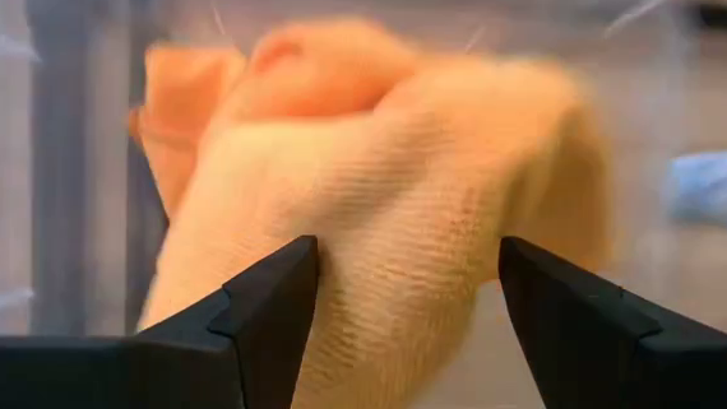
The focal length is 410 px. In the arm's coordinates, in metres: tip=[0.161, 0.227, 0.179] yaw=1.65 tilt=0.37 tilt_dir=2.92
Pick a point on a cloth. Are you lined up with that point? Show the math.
Cloth: pixel (723, 182)
Spot straight below the gripper: (414, 257)
Offset right in the picture: about 0.239 m
Offset up in the picture: about 0.021 m
Picture right, in the arm's axes = (cos(yaw), sin(yaw)) = (cos(1.65), sin(1.65)) = (-0.079, 0.997)
Picture up, in the arm's axes = (-sin(yaw), cos(yaw)) = (-0.997, -0.079)
Move = offset right * picture right + offset up * picture up = 0.239 * (-0.079, 0.997) + 0.021 * (-0.997, -0.079) = (-0.040, 0.237) m
New position = tip + move = (0.161, 0.227) + (-0.040, 0.237) = (0.121, 0.464) m
Length of the move = sqrt((-0.040)^2 + 0.237^2) = 0.240 m
Lined up (within 0.02 m)? 0.240 >= 0.02, so no
